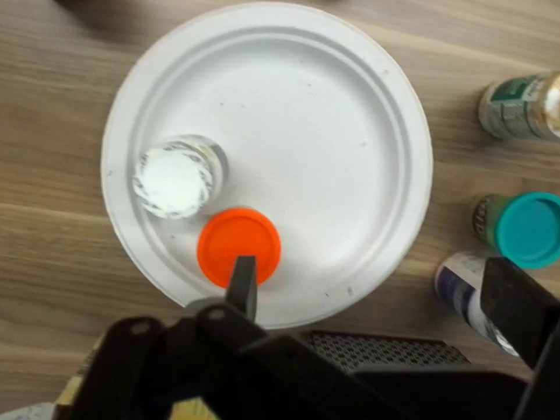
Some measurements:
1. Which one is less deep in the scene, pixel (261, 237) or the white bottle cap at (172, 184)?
The white bottle cap at (172, 184) is closer.
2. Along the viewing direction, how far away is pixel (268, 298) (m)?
About 0.310 m from the camera.
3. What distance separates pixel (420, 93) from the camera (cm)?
It's about 30.0 cm away.
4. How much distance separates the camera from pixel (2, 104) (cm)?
It's 28.5 cm away.
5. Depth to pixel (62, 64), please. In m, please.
Approximately 0.283 m.
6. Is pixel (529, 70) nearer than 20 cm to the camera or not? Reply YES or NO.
NO
